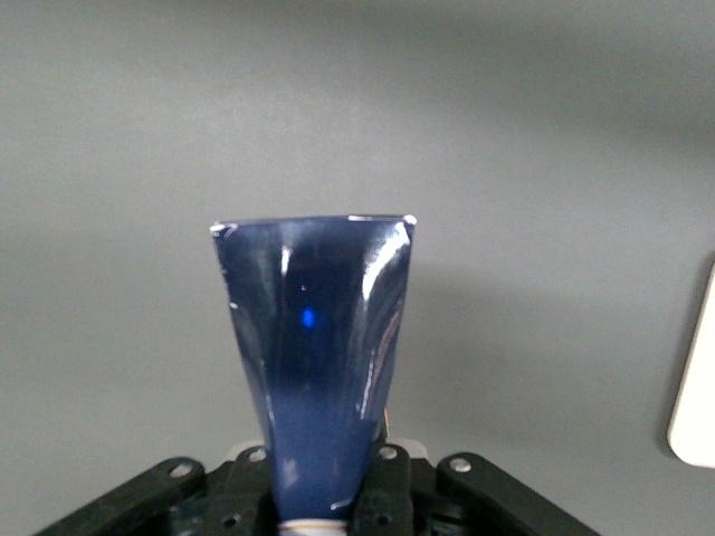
Estimate depth: the glossy blue box @ (318, 335).
(A) 9.2 cm
(B) 19.7 cm

A

How far does the spot at (365, 414) lie from the point of view of this shot?
(A) 2.5 cm
(B) 19.1 cm
(C) 4.9 cm
(D) 9.7 cm

D

How far away does the spot at (269, 375) sit from the point where this was shot?
(A) 9.3 cm
(B) 13.7 cm

A

Estimate the camera's range to the spot at (135, 430).
(A) 20.9 cm
(B) 42.1 cm

B

How far back from the lens is the spot at (552, 325)?
(A) 39.8 cm
(B) 24.1 cm

A

What distance separates the spot at (246, 318) from the camera?
(A) 4.9 cm
(B) 9.3 cm

B

